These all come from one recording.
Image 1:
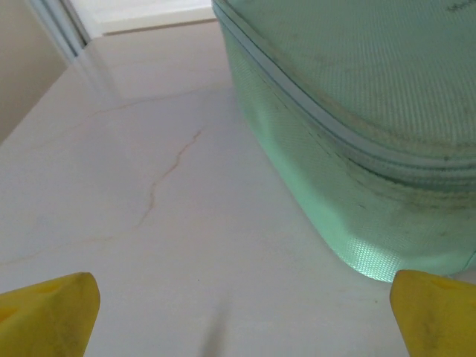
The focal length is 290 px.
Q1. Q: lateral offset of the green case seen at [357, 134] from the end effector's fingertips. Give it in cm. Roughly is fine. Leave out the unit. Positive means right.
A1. 4

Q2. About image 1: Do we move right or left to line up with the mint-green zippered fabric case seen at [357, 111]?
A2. right

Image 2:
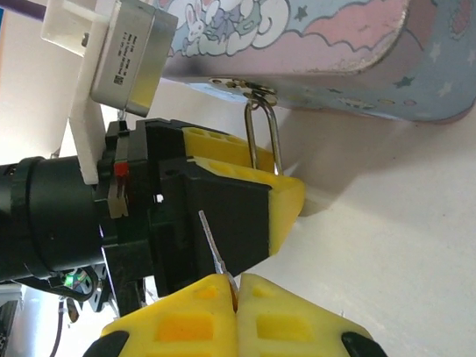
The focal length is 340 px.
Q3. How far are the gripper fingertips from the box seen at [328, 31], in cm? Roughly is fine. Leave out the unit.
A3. 8

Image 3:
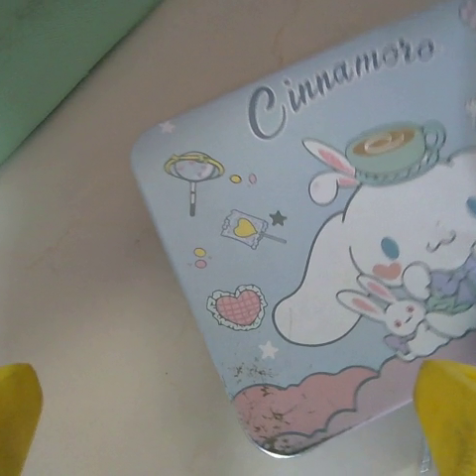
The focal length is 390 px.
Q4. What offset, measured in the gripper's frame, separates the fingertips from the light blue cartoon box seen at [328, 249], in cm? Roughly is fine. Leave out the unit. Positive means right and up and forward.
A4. [4, 1, 5]

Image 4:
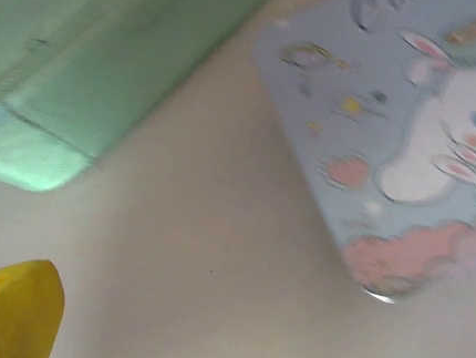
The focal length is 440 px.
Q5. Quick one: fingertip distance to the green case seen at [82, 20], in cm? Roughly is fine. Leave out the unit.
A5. 16

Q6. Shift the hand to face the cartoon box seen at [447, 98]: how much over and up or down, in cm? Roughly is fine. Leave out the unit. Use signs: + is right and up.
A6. [7, 0]

